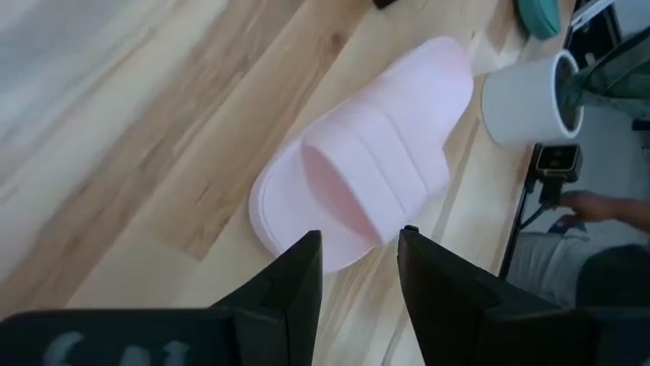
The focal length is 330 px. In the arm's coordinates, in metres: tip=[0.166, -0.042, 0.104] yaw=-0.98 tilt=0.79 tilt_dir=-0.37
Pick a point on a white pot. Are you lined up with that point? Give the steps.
White pot: at (528, 97)
Going straight down, the gripper lands at: (224, 229)
Error right in the picture ≈ 0.305 m
Error up in the picture ≈ 0.131 m
Picture right, in the arm's axes = (cos(yaw), sin(yaw)) = (cos(-0.98), sin(-0.98)) = (0.557, -0.830)
Picture up, in the arm's axes = (-sin(yaw), cos(yaw)) = (0.830, 0.557)
Move = error right · picture right + error up · picture up = 0.305 · (0.557, -0.830) + 0.131 · (0.830, 0.557) = (0.279, -0.180) m
New position = tip + move = (0.166, -0.042) + (0.279, -0.180) = (0.445, -0.222) m
Length of the move = √(0.279² + (-0.180)²) = 0.332 m
Lined up (within 0.02 m)? 0.332 ≥ 0.02, so no
